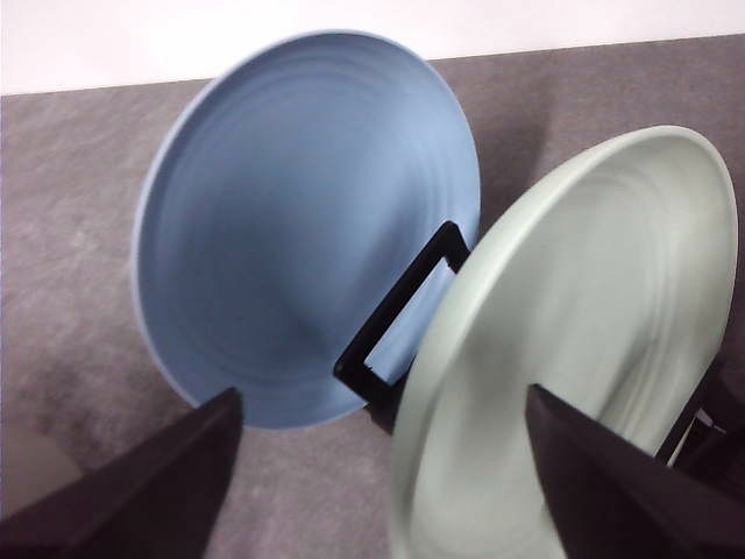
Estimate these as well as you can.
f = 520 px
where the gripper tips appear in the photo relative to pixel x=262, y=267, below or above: Below.
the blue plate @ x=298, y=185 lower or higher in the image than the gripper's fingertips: Higher.
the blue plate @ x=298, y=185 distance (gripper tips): 168 mm.
